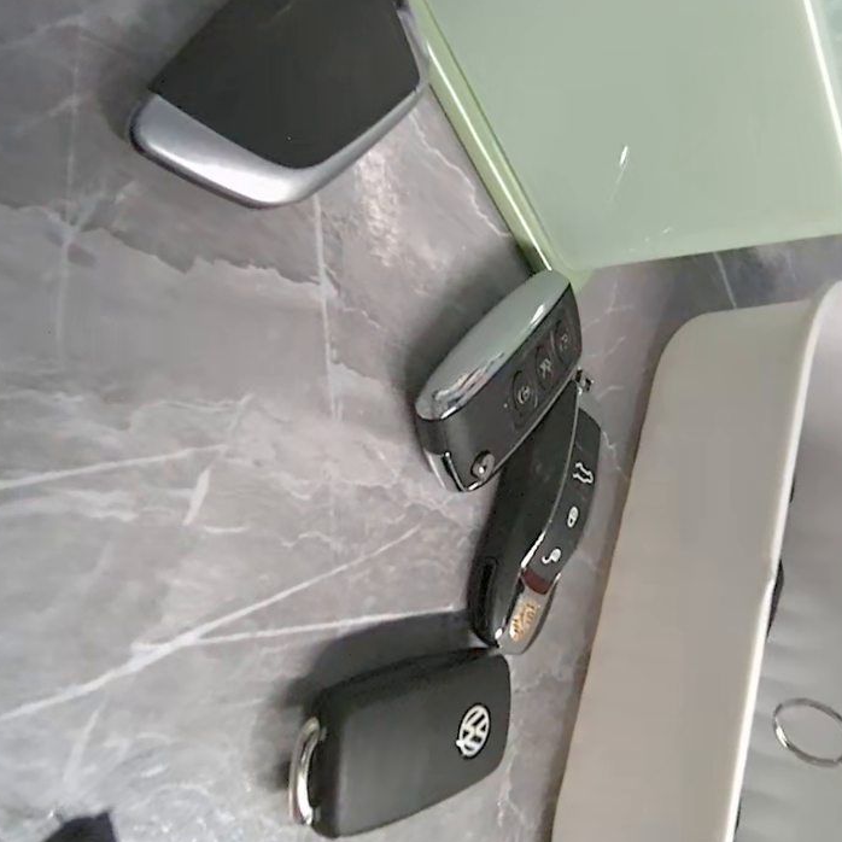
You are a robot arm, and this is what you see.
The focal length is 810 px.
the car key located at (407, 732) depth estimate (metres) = 0.195
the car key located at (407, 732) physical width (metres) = 0.036
